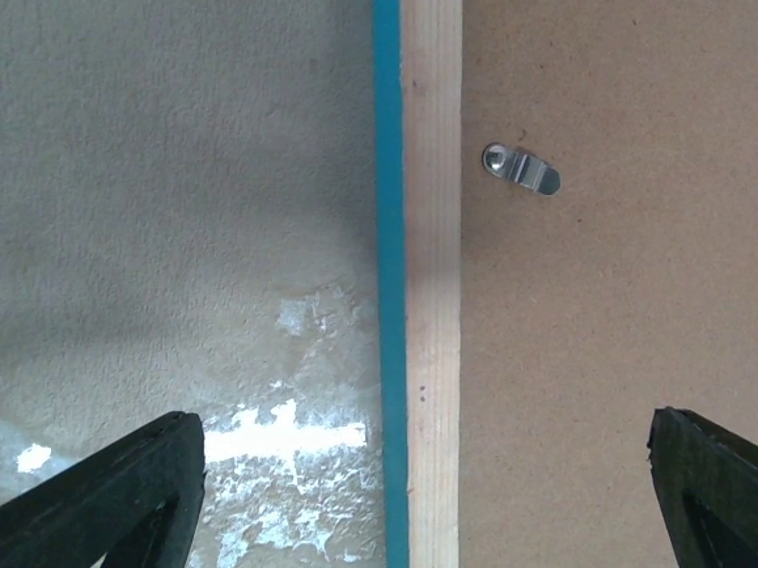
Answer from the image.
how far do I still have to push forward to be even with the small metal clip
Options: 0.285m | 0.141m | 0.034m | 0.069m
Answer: 0.069m
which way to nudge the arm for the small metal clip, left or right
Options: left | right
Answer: right
